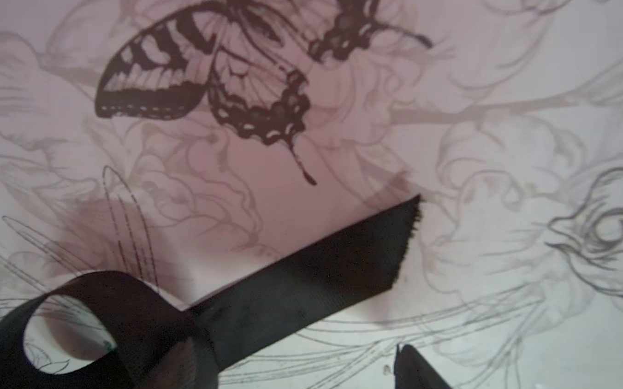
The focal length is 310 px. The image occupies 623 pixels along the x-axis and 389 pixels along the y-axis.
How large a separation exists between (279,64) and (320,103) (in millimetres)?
15

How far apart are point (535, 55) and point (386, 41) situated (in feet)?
0.123

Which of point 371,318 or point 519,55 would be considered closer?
point 519,55

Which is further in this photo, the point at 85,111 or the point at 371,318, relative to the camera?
the point at 371,318

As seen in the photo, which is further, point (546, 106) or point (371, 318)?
point (371, 318)

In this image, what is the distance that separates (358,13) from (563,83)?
0.183ft

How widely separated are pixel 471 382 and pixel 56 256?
0.148 m

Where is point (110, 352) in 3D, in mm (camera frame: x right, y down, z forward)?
(-74, 54, 111)

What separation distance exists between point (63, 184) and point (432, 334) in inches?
5.02

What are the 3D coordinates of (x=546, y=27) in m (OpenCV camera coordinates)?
(0.058, -0.039, 0.080)

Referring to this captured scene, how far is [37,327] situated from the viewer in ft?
0.357

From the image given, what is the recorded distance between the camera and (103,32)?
79 millimetres

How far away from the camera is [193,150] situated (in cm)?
8.9

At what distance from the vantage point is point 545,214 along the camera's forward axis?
0.095m

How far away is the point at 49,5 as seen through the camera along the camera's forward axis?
0.252ft

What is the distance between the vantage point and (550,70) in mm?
83

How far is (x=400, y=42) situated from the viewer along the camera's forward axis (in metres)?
0.080

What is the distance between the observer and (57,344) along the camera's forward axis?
11.1 cm

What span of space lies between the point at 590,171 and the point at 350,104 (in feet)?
0.227

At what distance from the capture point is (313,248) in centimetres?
9.9

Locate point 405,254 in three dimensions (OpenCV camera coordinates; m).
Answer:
(0.029, 0.017, 0.099)
